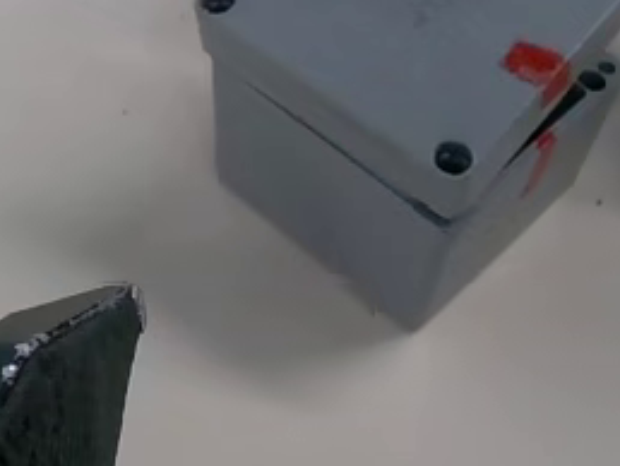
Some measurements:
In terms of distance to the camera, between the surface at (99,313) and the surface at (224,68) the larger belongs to the surface at (224,68).
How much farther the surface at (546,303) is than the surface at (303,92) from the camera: 3.7 centimetres.
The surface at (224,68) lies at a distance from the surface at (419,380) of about 8.3 centimetres.
